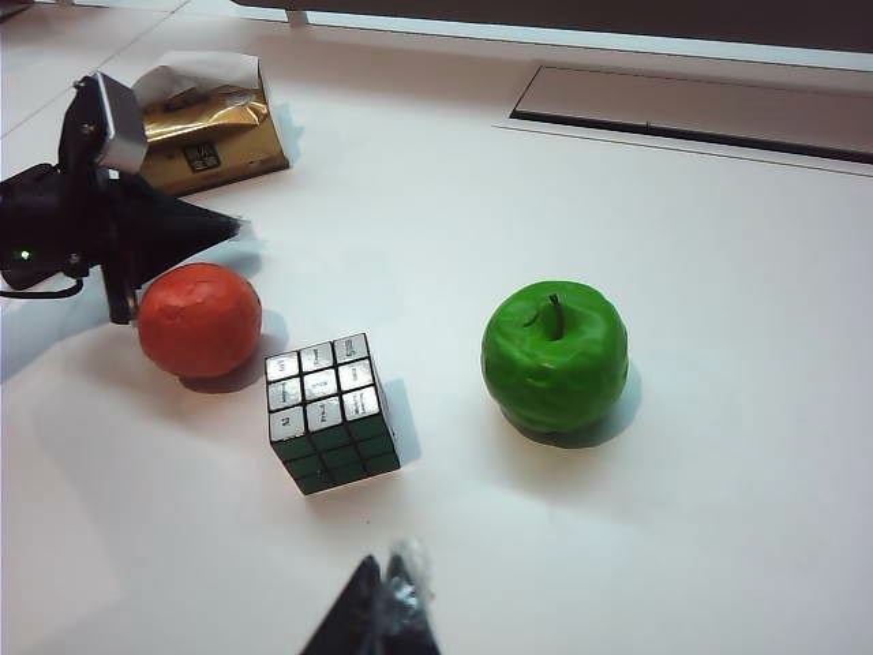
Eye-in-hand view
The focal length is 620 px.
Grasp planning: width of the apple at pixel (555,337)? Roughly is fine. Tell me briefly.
77 mm
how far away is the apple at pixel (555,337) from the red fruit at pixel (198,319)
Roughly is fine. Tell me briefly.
Around 205 mm, point to point.
